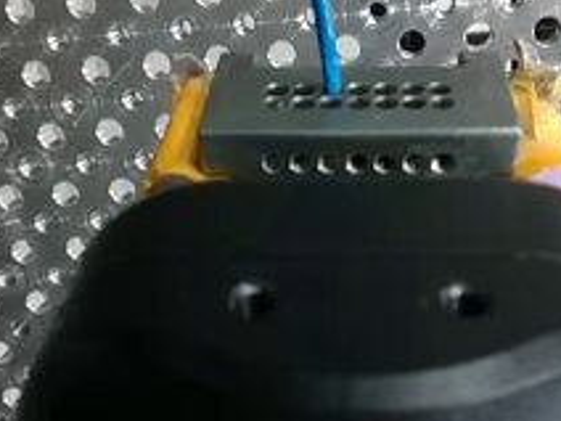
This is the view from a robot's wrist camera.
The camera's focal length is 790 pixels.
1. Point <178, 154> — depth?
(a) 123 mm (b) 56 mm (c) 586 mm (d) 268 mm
(a)
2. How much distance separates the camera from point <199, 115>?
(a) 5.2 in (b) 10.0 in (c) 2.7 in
(a)
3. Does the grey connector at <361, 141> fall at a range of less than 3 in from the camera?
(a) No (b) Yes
(a)
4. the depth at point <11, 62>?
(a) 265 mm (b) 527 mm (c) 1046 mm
(a)
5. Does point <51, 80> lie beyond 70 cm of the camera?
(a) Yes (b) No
(b)
